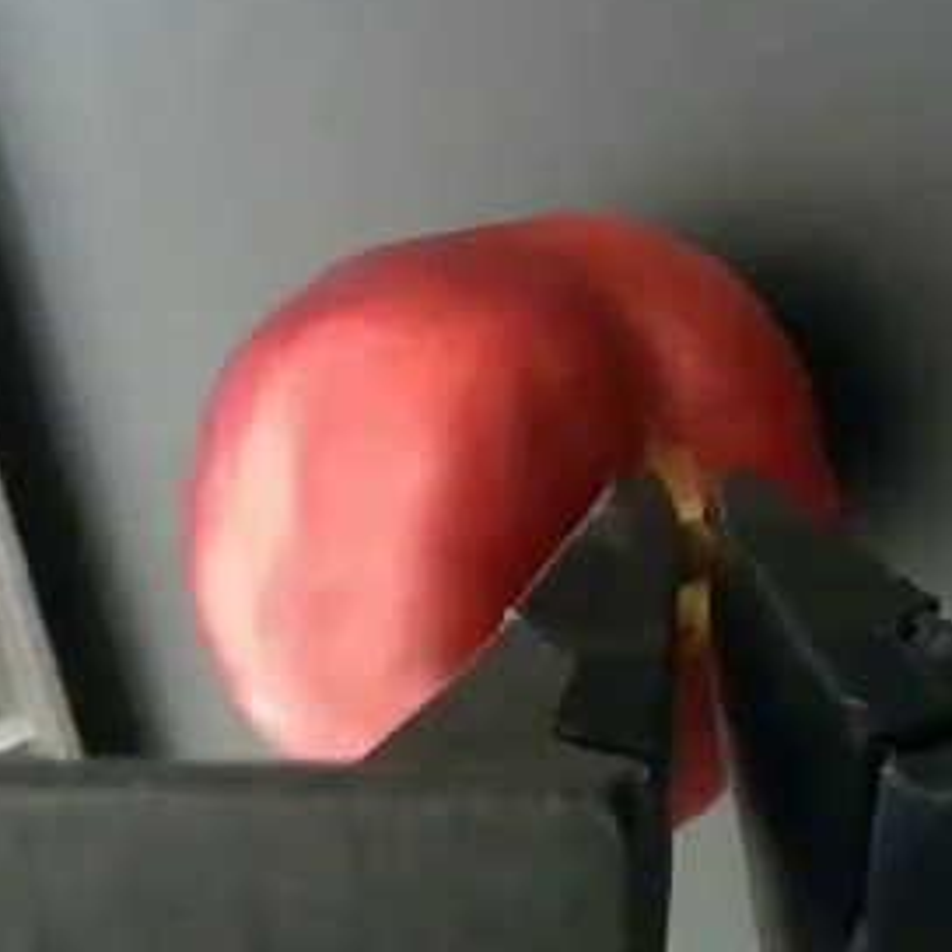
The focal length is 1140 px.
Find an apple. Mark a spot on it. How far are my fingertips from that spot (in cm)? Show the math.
Where the fingertips would meet: pixel (701, 534), depth: about 11.0 cm
Apple: pixel (512, 362), depth: about 11.3 cm
Forward = object depth - fingertip depth = 11.3 - 11.0 = 0.3 cm
Right of the fingertips: about -1.8 cm
Down from the fingertips: about -1.6 cm
Distance = sqrt(forward^2 + right^2 + down^2) = sqrt(0.3^2 + (-1.8)^2 + (-1.6)^2) = 2.4 cm
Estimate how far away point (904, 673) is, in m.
0.066
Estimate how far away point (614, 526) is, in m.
0.091
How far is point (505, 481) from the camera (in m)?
0.110
